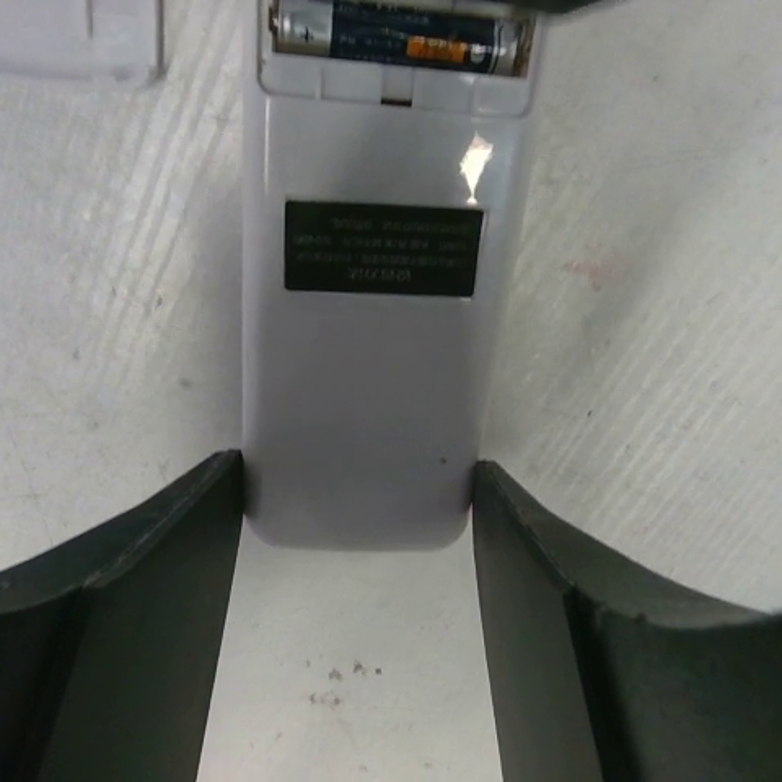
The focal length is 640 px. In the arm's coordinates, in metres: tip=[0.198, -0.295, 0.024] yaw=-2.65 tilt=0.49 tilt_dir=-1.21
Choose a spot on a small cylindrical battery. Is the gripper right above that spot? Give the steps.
Small cylindrical battery: at (323, 28)
Spot straight below the gripper: (354, 471)
Error right in the image ≈ -0.004 m
Error up in the image ≈ 0.090 m
Image right, in the arm's axes = (cos(yaw), sin(yaw)) = (cos(-2.65), sin(-2.65)) = (-0.882, -0.472)
Image up, in the arm's axes = (-sin(yaw), cos(yaw)) = (0.472, -0.882)
Move = error right × image right + error up × image up = -0.004 × (-0.882, -0.472) + 0.090 × (0.472, -0.882) = (0.046, -0.077) m
New position = tip + move = (0.198, -0.295) + (0.046, -0.077) = (0.244, -0.372) m
Distance to move = √(0.046² + (-0.077)²) = 0.090 m
Lined up (within 0.02 m)? 0.090 ≥ 0.02, so no
